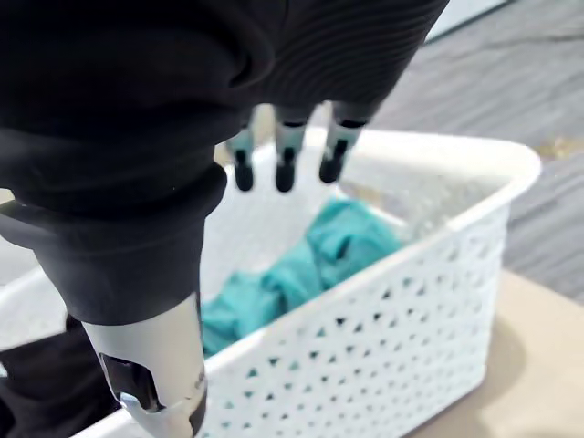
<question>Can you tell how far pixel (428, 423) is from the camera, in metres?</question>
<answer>The distance from the camera to pixel (428, 423) is 0.173 metres.</answer>
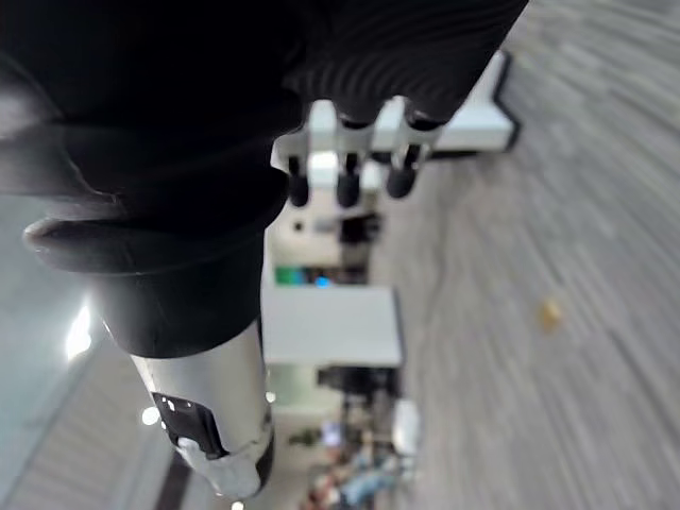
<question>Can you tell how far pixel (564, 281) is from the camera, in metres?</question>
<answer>The distance from the camera to pixel (564, 281) is 1.228 metres.</answer>
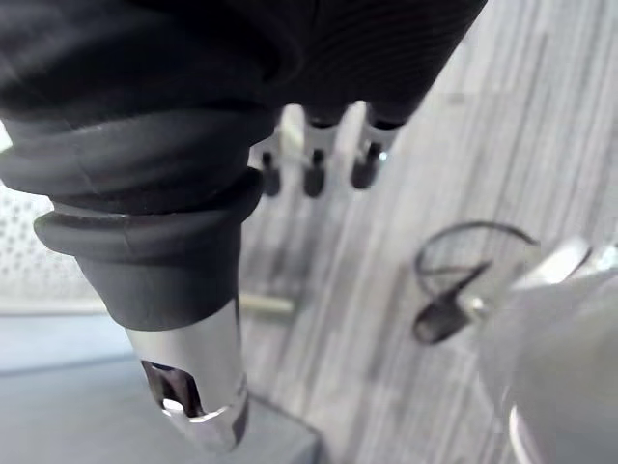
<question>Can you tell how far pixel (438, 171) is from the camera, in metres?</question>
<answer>The distance from the camera to pixel (438, 171) is 0.624 metres.</answer>
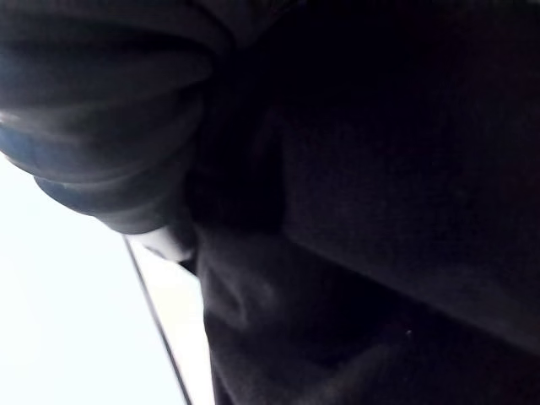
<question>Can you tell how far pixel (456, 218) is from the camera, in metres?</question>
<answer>The distance from the camera to pixel (456, 218) is 0.048 metres.</answer>
